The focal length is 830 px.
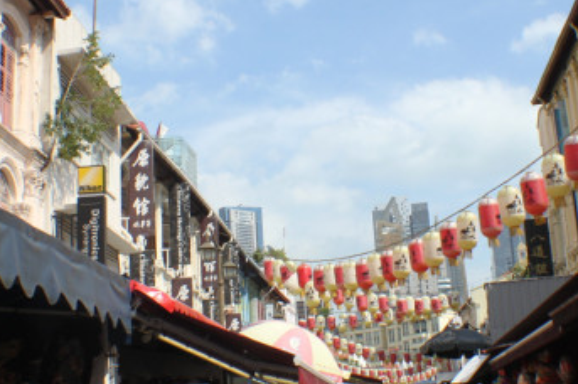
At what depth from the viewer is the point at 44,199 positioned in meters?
18.1

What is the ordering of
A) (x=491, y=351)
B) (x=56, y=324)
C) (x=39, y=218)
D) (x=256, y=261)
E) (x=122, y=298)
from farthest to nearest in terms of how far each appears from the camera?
1. (x=256, y=261)
2. (x=491, y=351)
3. (x=39, y=218)
4. (x=56, y=324)
5. (x=122, y=298)

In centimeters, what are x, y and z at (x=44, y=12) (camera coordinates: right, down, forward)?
(-556, -409, 1889)

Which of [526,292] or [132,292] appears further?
[526,292]

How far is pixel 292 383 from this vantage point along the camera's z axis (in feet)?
61.0

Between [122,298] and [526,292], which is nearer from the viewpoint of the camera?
[122,298]

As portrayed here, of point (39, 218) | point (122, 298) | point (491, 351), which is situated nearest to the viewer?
point (122, 298)

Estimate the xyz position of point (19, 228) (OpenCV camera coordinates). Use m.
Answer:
(-1.67, 0.22, 5.19)

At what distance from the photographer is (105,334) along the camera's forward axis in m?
7.99

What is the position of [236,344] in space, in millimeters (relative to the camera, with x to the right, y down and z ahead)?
(-718, 2097, 11503)

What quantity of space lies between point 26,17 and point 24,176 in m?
3.72

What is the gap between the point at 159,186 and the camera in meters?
28.3

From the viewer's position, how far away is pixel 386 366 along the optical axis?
74.5 metres

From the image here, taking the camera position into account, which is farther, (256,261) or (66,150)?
(256,261)

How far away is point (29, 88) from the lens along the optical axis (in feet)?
59.8

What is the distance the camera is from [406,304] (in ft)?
104

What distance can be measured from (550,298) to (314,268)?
43.7ft

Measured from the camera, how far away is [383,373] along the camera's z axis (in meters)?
77.1

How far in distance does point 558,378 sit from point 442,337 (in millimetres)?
4035

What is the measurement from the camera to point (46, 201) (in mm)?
18195

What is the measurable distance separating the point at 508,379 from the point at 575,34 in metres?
11.0

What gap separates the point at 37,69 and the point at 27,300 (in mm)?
11584

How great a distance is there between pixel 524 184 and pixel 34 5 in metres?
11.4
